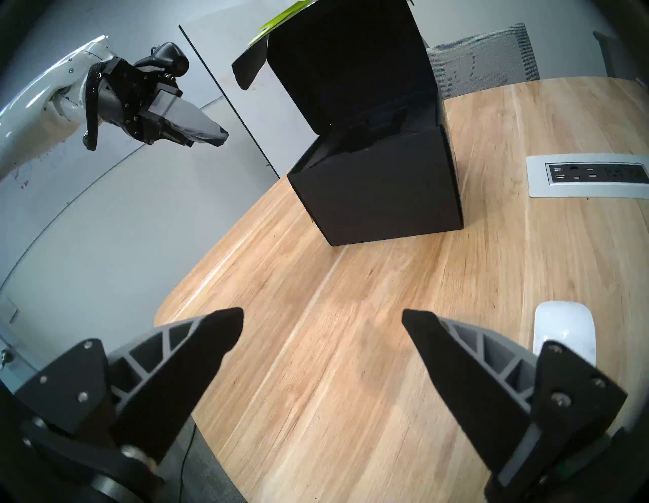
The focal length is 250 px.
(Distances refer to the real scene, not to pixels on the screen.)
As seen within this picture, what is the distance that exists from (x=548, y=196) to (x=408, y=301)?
25.1 centimetres

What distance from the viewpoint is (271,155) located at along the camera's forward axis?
2.038 m

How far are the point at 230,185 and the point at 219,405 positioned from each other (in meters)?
2.003

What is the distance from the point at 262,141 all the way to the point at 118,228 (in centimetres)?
124.6

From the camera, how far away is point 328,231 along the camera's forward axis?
42.5cm

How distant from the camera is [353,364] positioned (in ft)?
0.883

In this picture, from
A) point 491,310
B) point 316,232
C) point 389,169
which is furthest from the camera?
point 316,232

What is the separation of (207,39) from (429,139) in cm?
213.0

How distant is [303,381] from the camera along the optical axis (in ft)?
0.925

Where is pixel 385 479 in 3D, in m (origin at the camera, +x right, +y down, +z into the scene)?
(0.054, 0.197, 0.173)

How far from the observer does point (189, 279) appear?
0.671m

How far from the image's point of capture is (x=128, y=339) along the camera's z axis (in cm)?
156.8

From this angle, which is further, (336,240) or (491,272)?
(336,240)

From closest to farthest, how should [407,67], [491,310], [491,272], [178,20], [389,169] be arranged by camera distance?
[491,310]
[491,272]
[389,169]
[407,67]
[178,20]

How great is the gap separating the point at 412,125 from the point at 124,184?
6.262 ft

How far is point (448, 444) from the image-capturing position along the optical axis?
171 millimetres

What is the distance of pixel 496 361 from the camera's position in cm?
6.8

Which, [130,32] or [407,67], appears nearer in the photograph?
[407,67]

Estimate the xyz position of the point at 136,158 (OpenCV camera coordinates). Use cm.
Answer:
(-128.7, -59.9, 154.8)

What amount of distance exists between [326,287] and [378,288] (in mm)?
85

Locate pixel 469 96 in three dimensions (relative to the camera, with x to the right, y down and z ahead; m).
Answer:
(0.461, -0.461, 0.687)

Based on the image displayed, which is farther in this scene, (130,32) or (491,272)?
(130,32)

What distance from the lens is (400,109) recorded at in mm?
396
